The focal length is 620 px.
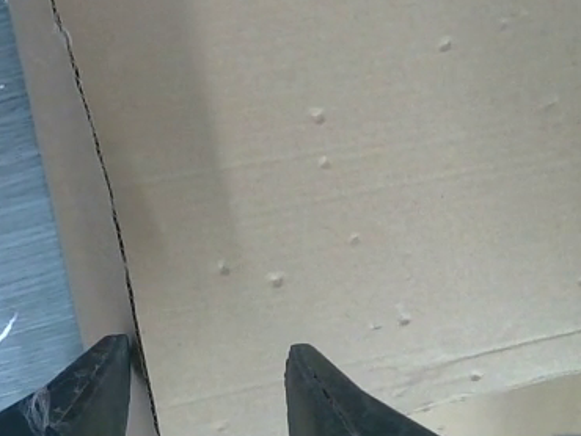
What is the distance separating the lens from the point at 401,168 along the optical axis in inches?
7.88

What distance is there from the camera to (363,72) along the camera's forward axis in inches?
7.64

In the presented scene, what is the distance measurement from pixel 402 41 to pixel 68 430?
0.511 feet

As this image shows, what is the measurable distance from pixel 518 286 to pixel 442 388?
4.3 centimetres

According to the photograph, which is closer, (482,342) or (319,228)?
(319,228)

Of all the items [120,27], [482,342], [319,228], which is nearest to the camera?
[120,27]

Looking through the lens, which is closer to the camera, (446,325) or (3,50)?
(3,50)

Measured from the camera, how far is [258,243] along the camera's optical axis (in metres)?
0.188

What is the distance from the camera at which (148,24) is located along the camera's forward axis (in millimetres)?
175

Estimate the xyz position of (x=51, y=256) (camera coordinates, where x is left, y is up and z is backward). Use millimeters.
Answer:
(87, -14, -216)

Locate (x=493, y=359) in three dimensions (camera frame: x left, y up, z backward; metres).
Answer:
(-0.069, -0.049, -0.216)

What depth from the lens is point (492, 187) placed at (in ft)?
0.691

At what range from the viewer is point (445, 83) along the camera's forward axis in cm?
20.3

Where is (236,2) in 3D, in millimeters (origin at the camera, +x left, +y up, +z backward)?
(16, 62, -181)

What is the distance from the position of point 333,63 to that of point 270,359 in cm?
9.2

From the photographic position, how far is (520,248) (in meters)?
0.216

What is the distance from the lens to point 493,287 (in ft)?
0.701

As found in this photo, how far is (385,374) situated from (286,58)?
0.105m

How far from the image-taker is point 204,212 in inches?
7.17

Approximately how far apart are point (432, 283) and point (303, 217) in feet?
0.163

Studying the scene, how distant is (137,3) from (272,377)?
11.8 centimetres

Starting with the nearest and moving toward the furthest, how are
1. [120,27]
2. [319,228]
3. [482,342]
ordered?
1. [120,27]
2. [319,228]
3. [482,342]

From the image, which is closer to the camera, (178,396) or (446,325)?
(178,396)
